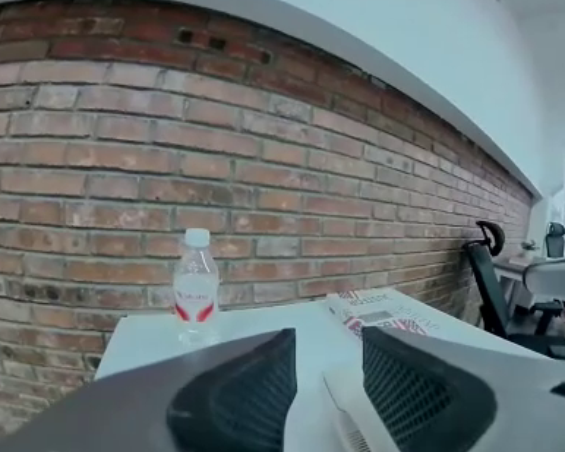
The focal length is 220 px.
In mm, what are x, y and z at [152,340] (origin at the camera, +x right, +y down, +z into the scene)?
(-257, 218, 388)

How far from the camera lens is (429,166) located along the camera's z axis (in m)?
0.734

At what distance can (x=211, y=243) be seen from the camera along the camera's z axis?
50.7 cm

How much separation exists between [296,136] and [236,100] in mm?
169

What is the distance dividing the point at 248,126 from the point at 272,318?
459 mm

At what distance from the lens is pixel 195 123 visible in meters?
0.456

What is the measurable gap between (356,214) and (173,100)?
558 millimetres

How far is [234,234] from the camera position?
0.523 m

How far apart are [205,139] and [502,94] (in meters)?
1.447

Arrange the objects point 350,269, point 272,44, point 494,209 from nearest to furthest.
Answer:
point 272,44, point 350,269, point 494,209

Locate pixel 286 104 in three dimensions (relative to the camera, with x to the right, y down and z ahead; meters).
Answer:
(0.001, -0.304, 0.515)

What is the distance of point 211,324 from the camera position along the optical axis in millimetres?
307

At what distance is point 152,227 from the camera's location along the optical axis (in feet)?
1.505

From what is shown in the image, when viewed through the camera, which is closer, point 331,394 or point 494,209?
point 331,394

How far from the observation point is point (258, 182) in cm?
52.4

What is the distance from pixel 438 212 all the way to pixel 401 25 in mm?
722

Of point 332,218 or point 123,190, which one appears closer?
point 123,190

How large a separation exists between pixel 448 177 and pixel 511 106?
773 mm

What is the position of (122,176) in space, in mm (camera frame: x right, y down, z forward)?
(-337, -100, 422)

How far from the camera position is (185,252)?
0.303 meters

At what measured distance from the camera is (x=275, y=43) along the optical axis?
476mm

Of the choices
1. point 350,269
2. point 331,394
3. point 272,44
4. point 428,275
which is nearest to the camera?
point 331,394

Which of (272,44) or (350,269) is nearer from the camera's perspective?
(272,44)
